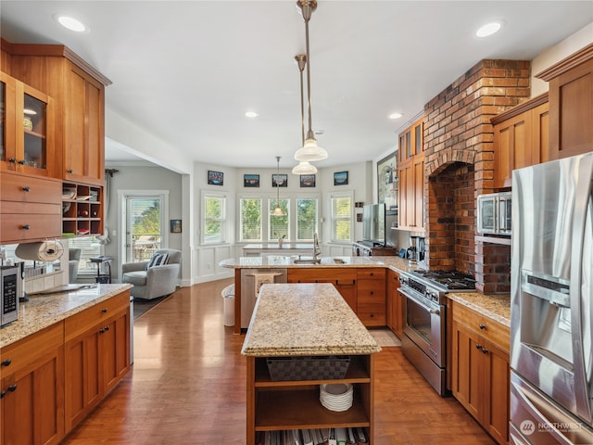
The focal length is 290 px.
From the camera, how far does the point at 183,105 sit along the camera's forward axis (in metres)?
3.35

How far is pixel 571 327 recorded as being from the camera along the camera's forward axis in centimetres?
123

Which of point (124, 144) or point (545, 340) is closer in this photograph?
point (545, 340)

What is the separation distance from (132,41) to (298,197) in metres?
5.65

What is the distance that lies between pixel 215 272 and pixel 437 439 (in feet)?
19.4

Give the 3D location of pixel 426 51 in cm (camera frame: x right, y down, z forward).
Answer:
(100, -132, 226)

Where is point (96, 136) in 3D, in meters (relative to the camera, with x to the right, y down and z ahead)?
(-1.75, -0.75, 2.57)

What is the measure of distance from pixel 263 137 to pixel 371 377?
404 centimetres

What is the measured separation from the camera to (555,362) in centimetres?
133

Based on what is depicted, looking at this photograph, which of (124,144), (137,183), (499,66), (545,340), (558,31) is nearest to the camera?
(545,340)

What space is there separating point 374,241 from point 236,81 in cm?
362

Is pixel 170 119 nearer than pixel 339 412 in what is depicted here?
No

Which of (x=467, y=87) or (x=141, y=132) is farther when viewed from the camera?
(x=141, y=132)

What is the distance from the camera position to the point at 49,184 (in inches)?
81.2

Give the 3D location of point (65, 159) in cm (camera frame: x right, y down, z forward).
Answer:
(-173, -47, 220)

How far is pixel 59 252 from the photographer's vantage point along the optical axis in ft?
7.10

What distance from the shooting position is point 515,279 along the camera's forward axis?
1552mm

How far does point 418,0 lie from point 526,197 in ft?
4.21

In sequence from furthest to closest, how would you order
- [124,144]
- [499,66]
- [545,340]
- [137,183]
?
[137,183]
[124,144]
[499,66]
[545,340]

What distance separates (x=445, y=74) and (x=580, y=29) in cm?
88

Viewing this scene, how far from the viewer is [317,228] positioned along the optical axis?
7.58 metres

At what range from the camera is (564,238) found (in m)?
1.28

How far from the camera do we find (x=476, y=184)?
241 cm
